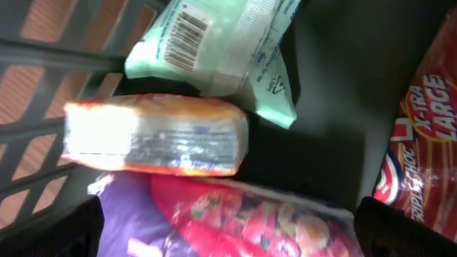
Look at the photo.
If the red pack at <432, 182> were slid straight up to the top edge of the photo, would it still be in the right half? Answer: yes
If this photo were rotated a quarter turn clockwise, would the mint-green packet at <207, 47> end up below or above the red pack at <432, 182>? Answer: above
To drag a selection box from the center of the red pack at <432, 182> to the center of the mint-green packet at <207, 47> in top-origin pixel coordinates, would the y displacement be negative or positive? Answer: negative
